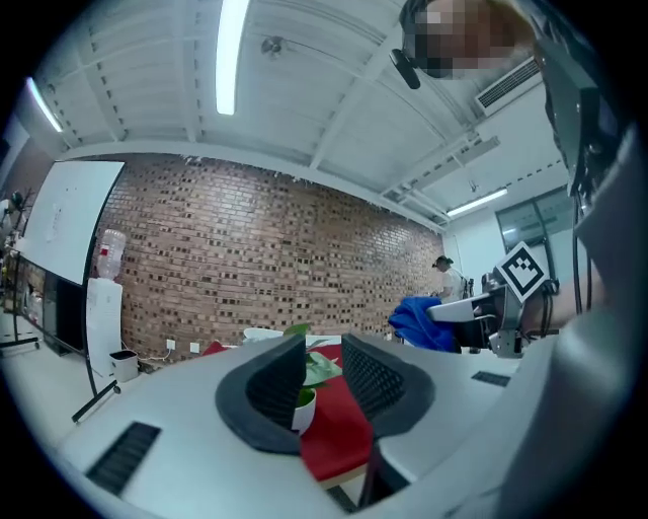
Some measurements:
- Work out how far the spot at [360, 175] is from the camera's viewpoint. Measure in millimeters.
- Maybe 2724 millimeters.
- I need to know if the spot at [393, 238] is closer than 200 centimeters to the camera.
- no
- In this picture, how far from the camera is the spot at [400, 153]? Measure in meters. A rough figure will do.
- Roughly 2.10 meters from the viewpoint.
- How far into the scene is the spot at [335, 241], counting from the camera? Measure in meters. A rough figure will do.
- It's roughly 2.22 meters from the lens.
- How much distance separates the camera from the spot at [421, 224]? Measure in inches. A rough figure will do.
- Close to 134 inches.
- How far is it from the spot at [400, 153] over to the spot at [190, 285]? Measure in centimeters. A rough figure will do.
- 349 centimeters or so.
